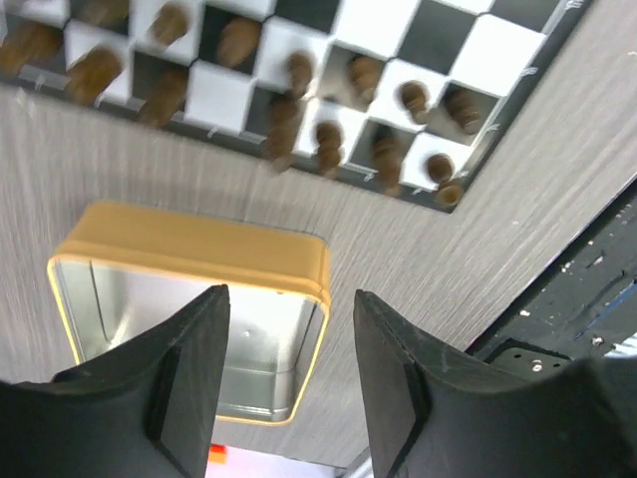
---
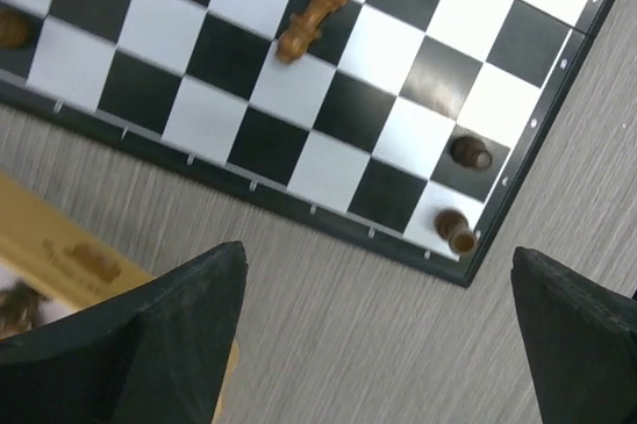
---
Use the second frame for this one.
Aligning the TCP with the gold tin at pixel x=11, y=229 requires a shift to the left.
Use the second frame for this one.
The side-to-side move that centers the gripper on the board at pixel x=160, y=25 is 9.8 cm to the left.
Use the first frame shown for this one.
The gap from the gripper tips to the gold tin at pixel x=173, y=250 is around 15.5 cm.
